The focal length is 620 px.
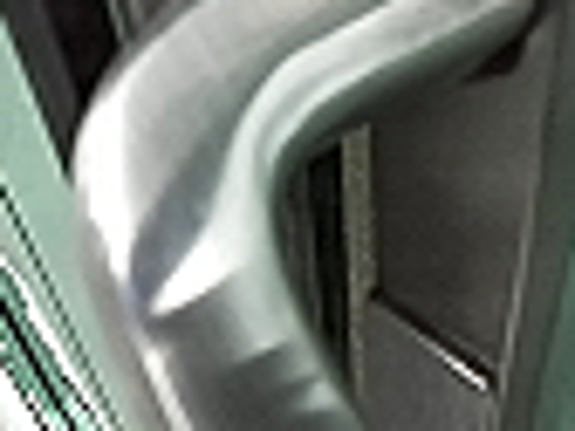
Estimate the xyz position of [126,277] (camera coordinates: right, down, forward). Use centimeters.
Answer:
(-2.0, 0.8, 7.5)

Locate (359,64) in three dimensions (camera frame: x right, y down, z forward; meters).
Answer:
(0.009, -0.018, 0.076)

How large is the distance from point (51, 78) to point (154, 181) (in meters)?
0.068

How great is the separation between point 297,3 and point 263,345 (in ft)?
0.136

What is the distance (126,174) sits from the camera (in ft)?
0.241

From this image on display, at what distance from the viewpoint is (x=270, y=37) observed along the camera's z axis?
7.4cm

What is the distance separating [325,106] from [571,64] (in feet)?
0.119

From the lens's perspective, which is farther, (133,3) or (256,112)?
(133,3)

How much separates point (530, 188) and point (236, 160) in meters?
0.052

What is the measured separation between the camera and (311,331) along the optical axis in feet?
0.261

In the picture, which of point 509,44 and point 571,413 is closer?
point 509,44

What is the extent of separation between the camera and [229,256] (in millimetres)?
74

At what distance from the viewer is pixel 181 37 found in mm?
74

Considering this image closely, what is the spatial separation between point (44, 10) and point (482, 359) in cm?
11.1

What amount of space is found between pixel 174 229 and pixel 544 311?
2.97 inches

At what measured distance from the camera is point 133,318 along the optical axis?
0.251ft

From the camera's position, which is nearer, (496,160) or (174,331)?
(174,331)

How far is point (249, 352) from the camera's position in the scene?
76mm

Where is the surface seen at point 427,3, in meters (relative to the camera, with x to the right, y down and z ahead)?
(0.017, -0.026, 0.077)

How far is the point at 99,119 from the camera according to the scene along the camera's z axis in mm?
76

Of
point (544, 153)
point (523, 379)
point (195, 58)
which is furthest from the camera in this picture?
point (523, 379)

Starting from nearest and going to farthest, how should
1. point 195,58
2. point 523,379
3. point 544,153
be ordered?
point 195,58, point 544,153, point 523,379

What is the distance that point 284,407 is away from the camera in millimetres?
78
